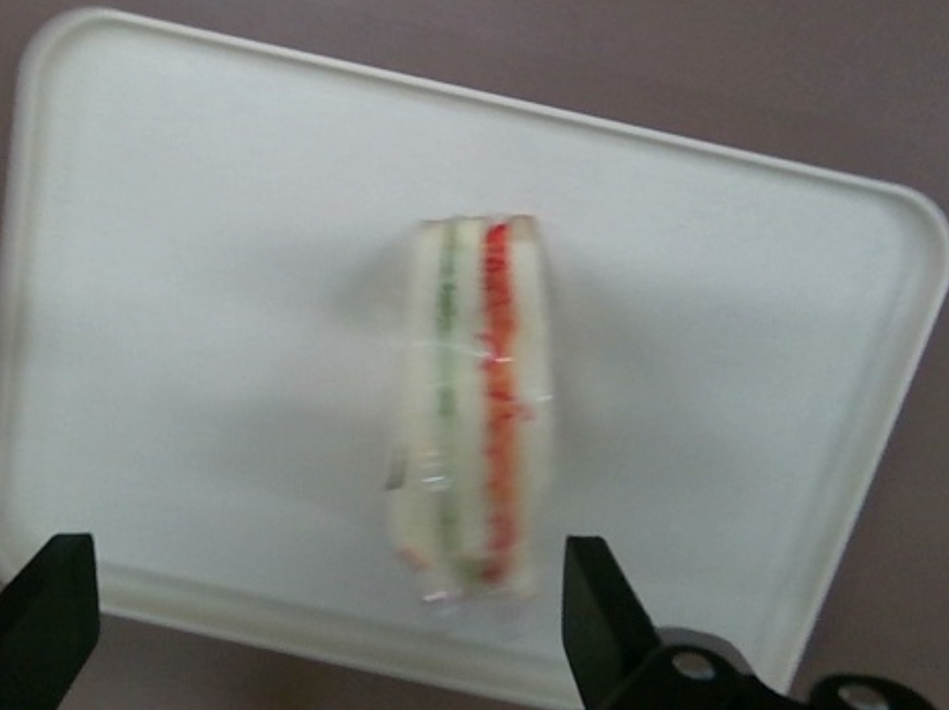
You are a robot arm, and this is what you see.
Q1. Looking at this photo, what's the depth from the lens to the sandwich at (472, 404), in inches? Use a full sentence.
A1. Looking through the camera, the sandwich at (472, 404) is about 11.3 inches away.

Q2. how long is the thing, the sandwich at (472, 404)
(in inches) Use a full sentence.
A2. The maximum extent of the sandwich at (472, 404) is roughly 5.7 inches.

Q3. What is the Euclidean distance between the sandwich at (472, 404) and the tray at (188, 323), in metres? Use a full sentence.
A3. The distance separating the sandwich at (472, 404) and the tray at (188, 323) is roughly 0.134 metres.

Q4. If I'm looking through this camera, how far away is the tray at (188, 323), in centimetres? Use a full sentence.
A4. The distance from the camera to the tray at (188, 323) is 34.5 centimetres.

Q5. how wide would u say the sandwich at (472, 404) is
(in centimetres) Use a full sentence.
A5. The physical width of the sandwich at (472, 404) comes out to 5.8 centimetres.

